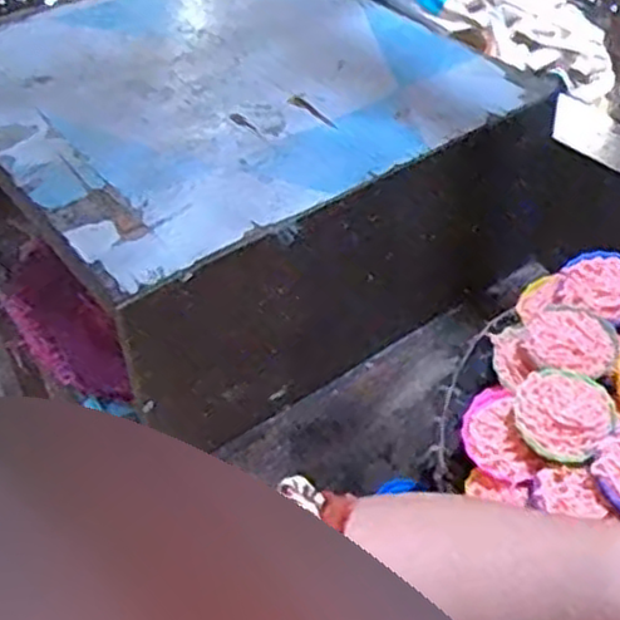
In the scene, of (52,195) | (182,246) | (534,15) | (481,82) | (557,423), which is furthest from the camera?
(534,15)

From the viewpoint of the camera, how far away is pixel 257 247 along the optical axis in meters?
0.740

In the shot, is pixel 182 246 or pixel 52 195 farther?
pixel 52 195

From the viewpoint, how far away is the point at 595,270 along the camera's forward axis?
2.032 ft

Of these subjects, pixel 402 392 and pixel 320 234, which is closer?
pixel 320 234

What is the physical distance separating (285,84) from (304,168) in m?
0.176

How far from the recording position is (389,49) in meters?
0.980

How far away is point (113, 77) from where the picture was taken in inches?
37.25

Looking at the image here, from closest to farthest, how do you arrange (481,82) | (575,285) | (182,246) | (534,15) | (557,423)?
1. (557,423)
2. (575,285)
3. (182,246)
4. (481,82)
5. (534,15)

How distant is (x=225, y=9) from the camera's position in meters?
1.098

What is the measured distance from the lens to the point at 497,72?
0.900 m

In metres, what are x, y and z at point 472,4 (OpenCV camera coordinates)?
(0.257, -0.484, 1.316)

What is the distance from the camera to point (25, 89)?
94.6 centimetres

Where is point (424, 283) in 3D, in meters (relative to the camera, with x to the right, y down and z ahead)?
(0.126, -0.031, 0.938)

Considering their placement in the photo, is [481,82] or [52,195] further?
[481,82]

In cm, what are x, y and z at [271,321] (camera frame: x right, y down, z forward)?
(-3.7, 1.0, 82.4)

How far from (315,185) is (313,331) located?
159 millimetres

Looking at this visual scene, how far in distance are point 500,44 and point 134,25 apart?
1.866ft

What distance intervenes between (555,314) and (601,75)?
0.745 meters

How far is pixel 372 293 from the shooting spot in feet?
2.938

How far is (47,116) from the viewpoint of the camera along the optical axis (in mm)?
905

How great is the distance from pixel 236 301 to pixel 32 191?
22.8cm

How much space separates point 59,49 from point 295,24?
0.972ft
